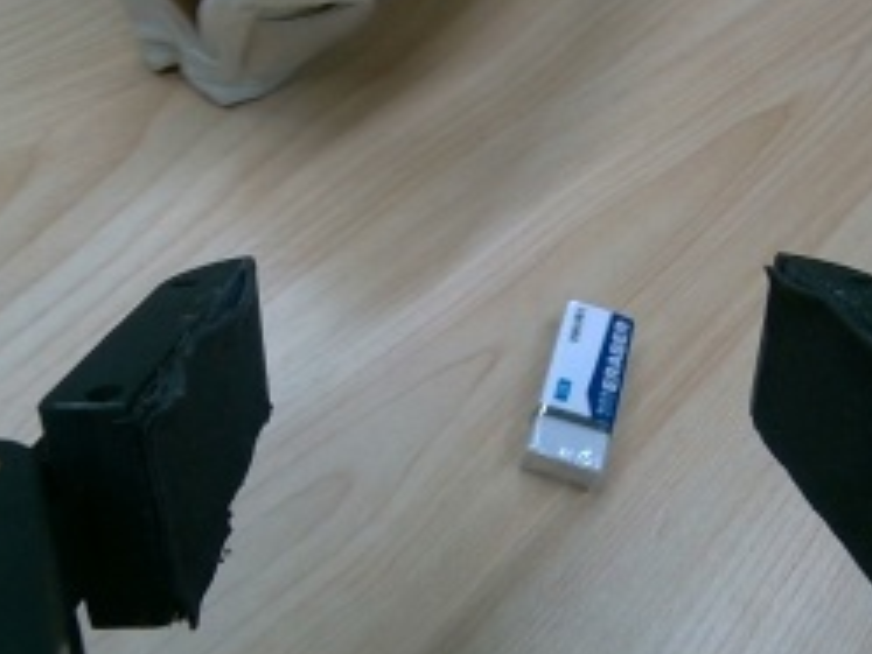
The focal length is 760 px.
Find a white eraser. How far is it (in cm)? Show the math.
Position in the image: (572, 424)
Edge pixels: (545, 385), (617, 401)
Apparent span = √((617 − 545)² + (401 − 385)²) = 74 px
Real span ≈ 1.7 cm
Depth = focal length × real span / apparent span = 760 × 1.7 / 74 = 17.5 cm
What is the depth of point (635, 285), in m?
0.207
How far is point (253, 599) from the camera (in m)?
0.154
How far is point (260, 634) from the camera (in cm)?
15.1
